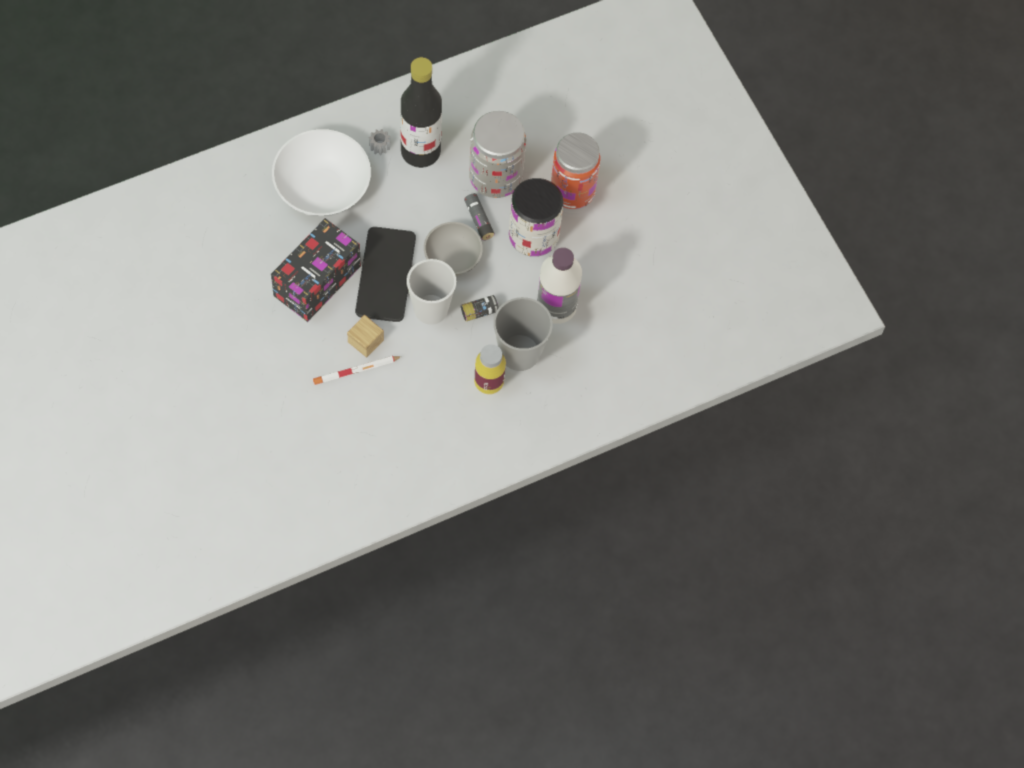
- From the camera, how far is the cup near <431, 290>? (in feet) Leave out the unit.
= 10.5
- How far are the battery near <479, 308> and the jar near <497, 154> from each other? (in feet) Leave out the unit.
= 0.7
- Guess how far the can near <535, 217> is from the lens. (in feet) Leave out the unit.
= 10.3
- Distance of the jar near <497, 154> from the lens? (in feet) Leave out the unit.
= 10.4
- Find the distance between the battery near <479, 308> and the camera. (in feet) Leave out the unit.
= 10.4
